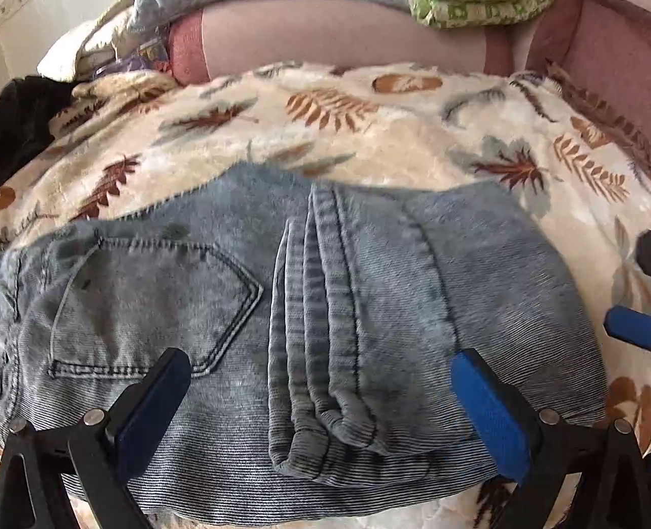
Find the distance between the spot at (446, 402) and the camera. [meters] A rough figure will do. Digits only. 0.13
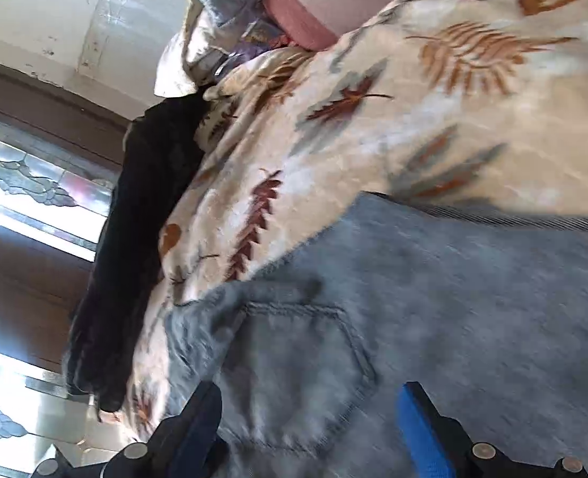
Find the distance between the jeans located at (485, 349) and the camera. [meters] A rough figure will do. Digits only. 0.13
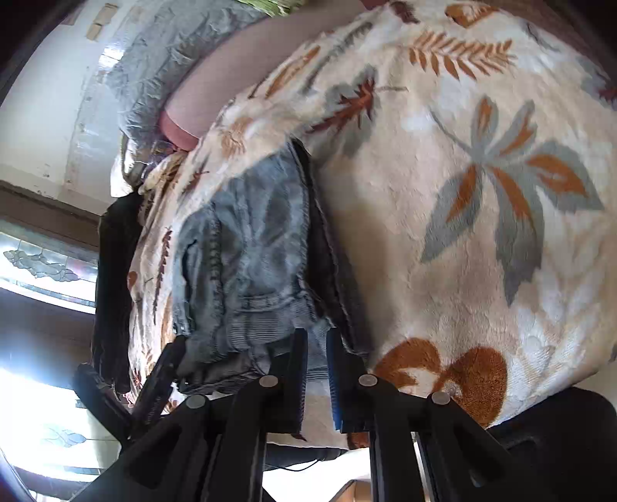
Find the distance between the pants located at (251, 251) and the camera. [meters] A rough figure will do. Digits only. 0.19
